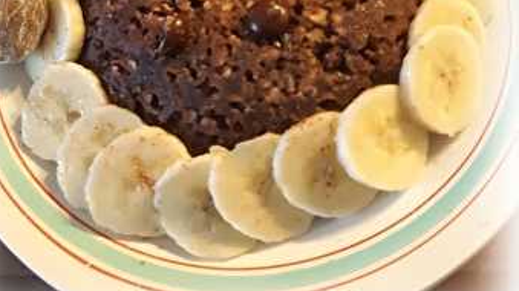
From the chocolate bowl cake at (250, 6), how far is the banana slice at (443, 80)? Answer in a sentence.
=> From the chocolate bowl cake at (250, 6) to the banana slice at (443, 80) it is 6.9 cm.
Looking at the picture, what's the actual width of the banana slice at (443, 80)? Answer in a sentence.
=> Edge to edge, the banana slice at (443, 80) spans 3.5 cm.
